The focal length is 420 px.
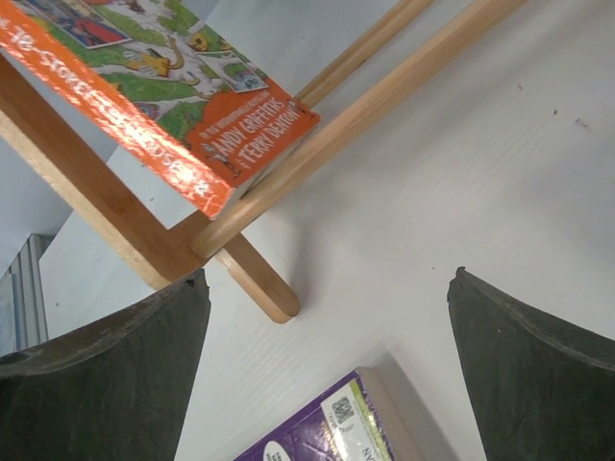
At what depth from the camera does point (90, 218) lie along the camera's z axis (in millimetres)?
217

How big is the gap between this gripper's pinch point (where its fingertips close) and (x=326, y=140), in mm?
84

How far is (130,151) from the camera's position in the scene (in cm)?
20.1

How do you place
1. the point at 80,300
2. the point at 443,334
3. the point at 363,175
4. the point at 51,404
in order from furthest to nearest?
the point at 80,300 > the point at 363,175 > the point at 443,334 > the point at 51,404

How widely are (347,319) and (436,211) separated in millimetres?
92

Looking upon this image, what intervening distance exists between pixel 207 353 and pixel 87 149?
0.193 m

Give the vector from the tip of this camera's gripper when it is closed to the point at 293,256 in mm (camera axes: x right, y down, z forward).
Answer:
(-18, 3, 172)

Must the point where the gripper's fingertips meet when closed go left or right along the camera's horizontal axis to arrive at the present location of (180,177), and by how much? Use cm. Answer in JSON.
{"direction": "left", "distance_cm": 6.8}

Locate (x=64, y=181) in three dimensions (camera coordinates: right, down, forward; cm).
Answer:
(-12.0, -2.4, 21.2)

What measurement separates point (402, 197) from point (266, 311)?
4.74 inches

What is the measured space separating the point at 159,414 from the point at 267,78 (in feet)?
0.810

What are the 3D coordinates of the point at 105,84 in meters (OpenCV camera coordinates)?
(-0.090, -0.066, 0.191)

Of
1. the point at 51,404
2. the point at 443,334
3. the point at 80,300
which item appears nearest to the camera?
the point at 51,404

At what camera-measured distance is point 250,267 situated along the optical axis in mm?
285

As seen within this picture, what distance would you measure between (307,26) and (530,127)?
243 millimetres

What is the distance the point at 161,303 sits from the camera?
0.363ft

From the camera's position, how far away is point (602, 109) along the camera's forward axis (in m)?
0.214

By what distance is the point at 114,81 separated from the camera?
194 millimetres

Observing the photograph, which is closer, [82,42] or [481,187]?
[82,42]

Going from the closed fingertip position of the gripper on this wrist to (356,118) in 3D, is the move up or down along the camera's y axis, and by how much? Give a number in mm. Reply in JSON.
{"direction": "up", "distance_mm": 71}

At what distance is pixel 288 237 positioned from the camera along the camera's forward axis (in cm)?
33.0

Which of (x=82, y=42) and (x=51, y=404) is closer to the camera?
(x=51, y=404)

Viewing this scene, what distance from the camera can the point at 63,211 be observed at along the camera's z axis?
67.5 centimetres

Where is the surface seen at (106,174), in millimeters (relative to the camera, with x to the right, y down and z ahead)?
(-110, -31, 233)

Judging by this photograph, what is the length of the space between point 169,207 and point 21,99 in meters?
0.235

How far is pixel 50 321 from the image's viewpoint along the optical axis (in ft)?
1.810

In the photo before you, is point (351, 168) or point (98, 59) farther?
point (351, 168)
